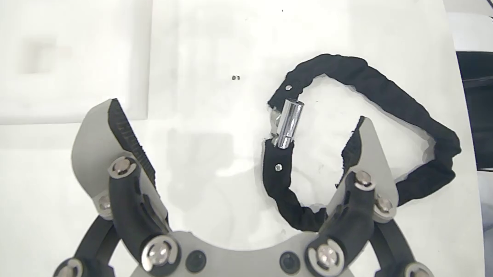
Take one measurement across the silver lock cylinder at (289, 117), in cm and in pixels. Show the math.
Actual size ≈ 4.9 cm
Edges: (280, 148), (295, 99)
Apparent size = sqrt((295 - 280)^2 + (148 - 99)^2) = 51 px
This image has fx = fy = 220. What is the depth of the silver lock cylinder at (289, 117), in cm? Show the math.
Distance = focal length * actual size / apparent size = 220 * 4.9 / 51 = 21.1 cm
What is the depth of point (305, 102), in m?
0.252
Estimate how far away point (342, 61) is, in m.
0.239
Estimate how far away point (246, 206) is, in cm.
22.8
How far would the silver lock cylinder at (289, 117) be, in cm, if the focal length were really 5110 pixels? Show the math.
Distance = focal length * actual size / apparent size = 5110 * 4.9 / 51 = 491.0 cm
